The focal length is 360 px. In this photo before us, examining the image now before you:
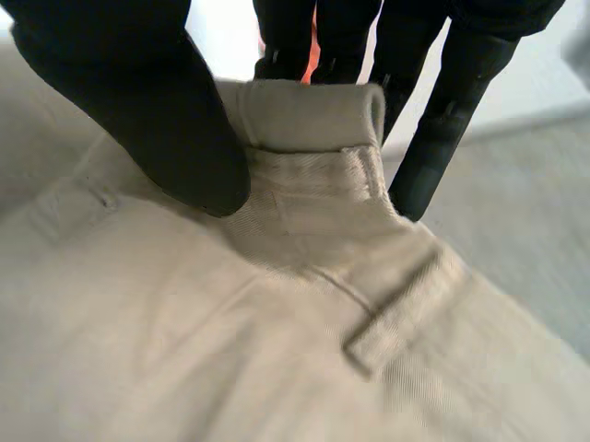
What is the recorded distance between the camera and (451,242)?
0.702 meters

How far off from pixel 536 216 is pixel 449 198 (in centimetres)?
16.0

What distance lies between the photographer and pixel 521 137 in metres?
0.775

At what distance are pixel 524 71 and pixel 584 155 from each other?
0.695 ft

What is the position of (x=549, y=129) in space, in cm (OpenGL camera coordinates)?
(54.5, 18.8, -75.9)

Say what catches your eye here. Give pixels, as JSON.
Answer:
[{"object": "shorts", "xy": [277, 313]}]

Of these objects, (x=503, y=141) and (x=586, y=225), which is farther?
(x=503, y=141)

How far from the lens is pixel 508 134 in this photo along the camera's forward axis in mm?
793

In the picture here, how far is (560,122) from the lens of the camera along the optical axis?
758mm

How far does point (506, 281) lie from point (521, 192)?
194 mm

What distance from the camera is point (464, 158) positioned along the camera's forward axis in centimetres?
80.3

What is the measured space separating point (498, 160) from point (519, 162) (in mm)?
39

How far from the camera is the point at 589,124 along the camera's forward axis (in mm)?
729

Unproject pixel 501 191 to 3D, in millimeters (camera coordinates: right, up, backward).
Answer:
(418, 54, -722)

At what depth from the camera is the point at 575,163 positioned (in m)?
0.693

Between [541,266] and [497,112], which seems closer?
[541,266]

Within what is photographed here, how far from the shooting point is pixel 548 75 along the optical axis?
75.2 cm
